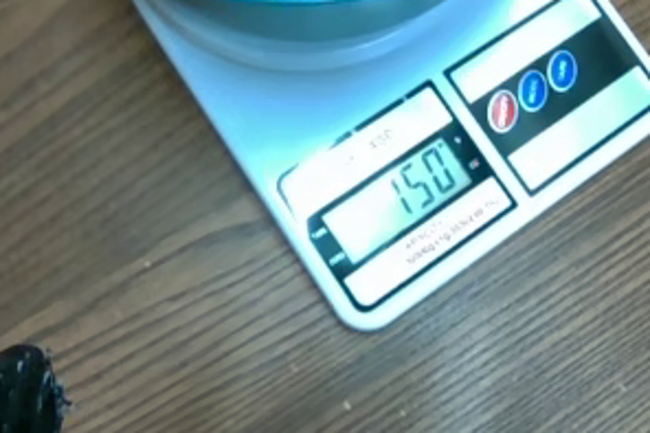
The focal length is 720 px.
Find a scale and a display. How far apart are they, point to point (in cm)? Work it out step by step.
Scale: at (411, 135), depth ~ 25.7 cm
Display: at (416, 187), depth ~ 25.4 cm
Difference across the image ~ 1.9 cm
Depth difference = 25.7 - 25.4 = 0.3 cm
Straight-line distance = sqrt(difference across the image**2 + depth difference**2) = sqrt(1.9**2 + 0.3**2) = 1.9 cm
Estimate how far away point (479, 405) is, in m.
0.25
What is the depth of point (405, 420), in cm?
24.7
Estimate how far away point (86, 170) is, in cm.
26.7
